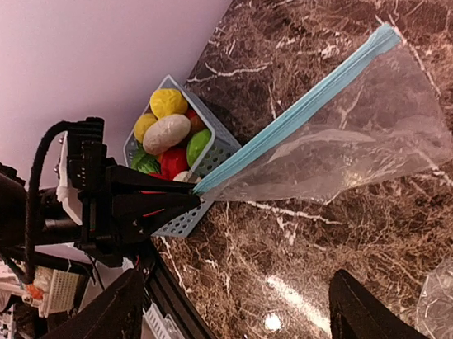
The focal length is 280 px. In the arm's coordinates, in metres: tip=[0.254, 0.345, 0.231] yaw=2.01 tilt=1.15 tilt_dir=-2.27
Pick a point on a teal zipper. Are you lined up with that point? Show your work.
Teal zipper: at (324, 95)
Going straight down, the gripper lands at: (390, 275)
Error right in the picture ≈ 0.025 m (measured in the arm's xy plane; from this camera angle, the point appears left of the landing spot)
Error up in the picture ≈ 0.105 m
Picture right, in the arm's axes = (cos(yaw), sin(yaw)) = (cos(2.01), sin(2.01)) = (-0.425, 0.905)
Picture up, in the arm's axes = (-sin(yaw), cos(yaw)) = (-0.905, -0.425)
Move = error right × picture right + error up × picture up = 0.025 × (-0.425, 0.905) + 0.105 × (-0.905, -0.425) = (-0.106, -0.022) m
Target = tip + move = (0.254, 0.345) + (-0.106, -0.022) = (0.148, 0.323) m
Distance to move = √((-0.106)² + (-0.022)²) = 0.108 m
Lined up (within 0.02 m)? 0.108 ≥ 0.02, so no
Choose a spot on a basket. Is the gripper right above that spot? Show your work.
Basket: at (222, 146)
Going straight down, the gripper lands at: (390, 275)
Error right in the picture ≈ -0.182 m
Error up in the picture ≈ 0.196 m
Picture right, in the arm's axes = (cos(yaw), sin(yaw)) = (cos(2.01), sin(2.01)) = (-0.425, 0.905)
Picture up, in the arm's axes = (-sin(yaw), cos(yaw)) = (-0.905, -0.425)
Move = error right × picture right + error up × picture up = -0.182 × (-0.425, 0.905) + 0.196 × (-0.905, -0.425) = (-0.100, -0.248) m
Target = tip + move = (0.254, 0.345) + (-0.100, -0.248) = (0.154, 0.097) m
Distance to move = √((-0.100)² + (-0.248)²) = 0.267 m
Lined up (within 0.02 m)? 0.267 ≥ 0.02, so no
